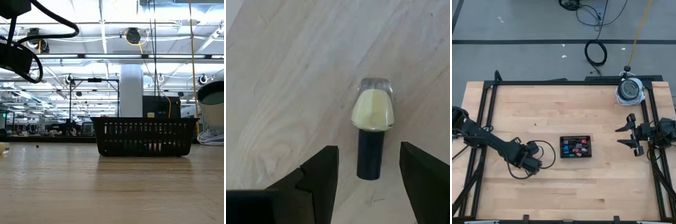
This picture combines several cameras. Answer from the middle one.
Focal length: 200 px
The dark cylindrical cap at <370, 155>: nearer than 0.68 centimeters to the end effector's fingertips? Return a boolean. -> False
